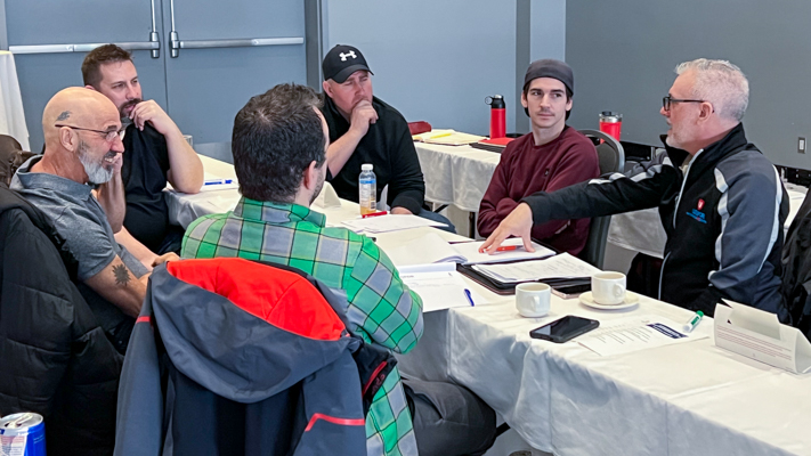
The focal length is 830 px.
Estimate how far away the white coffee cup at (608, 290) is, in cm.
177.8
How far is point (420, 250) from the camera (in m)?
2.160
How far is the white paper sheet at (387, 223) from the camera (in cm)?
257.0
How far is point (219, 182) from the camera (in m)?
3.345
